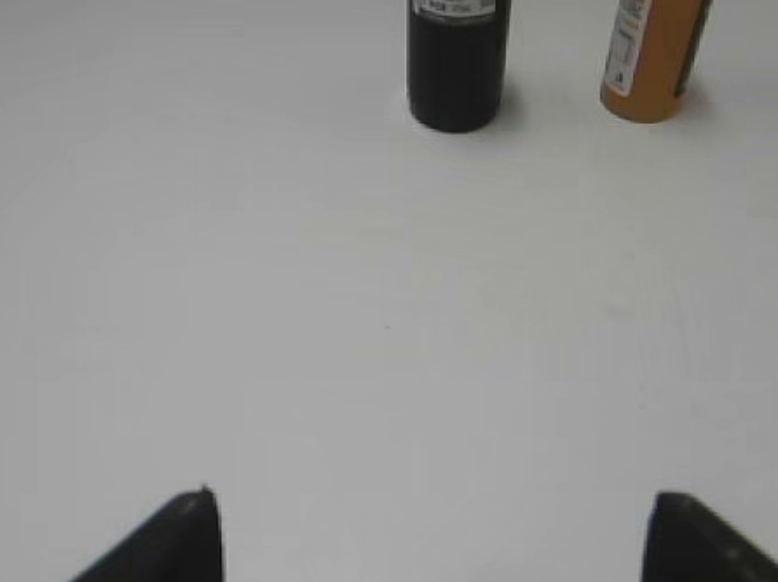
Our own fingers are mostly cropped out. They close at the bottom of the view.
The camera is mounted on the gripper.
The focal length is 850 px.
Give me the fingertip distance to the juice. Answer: 0.402 m
